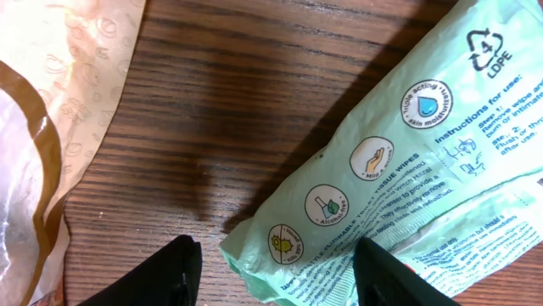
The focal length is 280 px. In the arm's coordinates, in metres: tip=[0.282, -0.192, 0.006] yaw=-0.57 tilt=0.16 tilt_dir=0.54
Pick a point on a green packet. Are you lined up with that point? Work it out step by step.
Green packet: at (421, 181)
Going straight down, the gripper lands at: (269, 251)
Error right in the image ≈ 0.042 m
Error up in the image ≈ 0.031 m
Image right, in the arm's axes = (cos(yaw), sin(yaw)) = (cos(-0.57), sin(-0.57)) = (0.842, -0.540)
Image up, in the arm's axes = (-sin(yaw), cos(yaw)) = (0.540, 0.842)
Move = error right × image right + error up × image up = 0.042 × (0.842, -0.540) + 0.031 × (0.540, 0.842) = (0.052, 0.003) m
Goal = tip + move = (0.282, -0.192) + (0.052, 0.003) = (0.334, -0.189) m
Length of the move = √(0.052² + 0.003²) = 0.052 m
Lined up (within 0.02 m)? 0.052 ≥ 0.02, so no
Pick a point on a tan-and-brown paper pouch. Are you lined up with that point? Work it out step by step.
Tan-and-brown paper pouch: at (69, 37)
Going straight down, the gripper lands at: (269, 251)
Error right in the image ≈ -0.056 m
Error up in the image ≈ 0.069 m
Image right, in the arm's axes = (cos(yaw), sin(yaw)) = (cos(-0.57), sin(-0.57)) = (0.842, -0.540)
Image up, in the arm's axes = (-sin(yaw), cos(yaw)) = (0.540, 0.842)
Move = error right × image right + error up × image up = -0.056 × (0.842, -0.540) + 0.069 × (0.540, 0.842) = (-0.010, 0.088) m
Goal = tip + move = (0.282, -0.192) + (-0.010, 0.088) = (0.272, -0.104) m
Length of the move = √((-0.010)² + 0.088²) = 0.089 m
Lined up (within 0.02 m)? 0.089 ≥ 0.02, so no
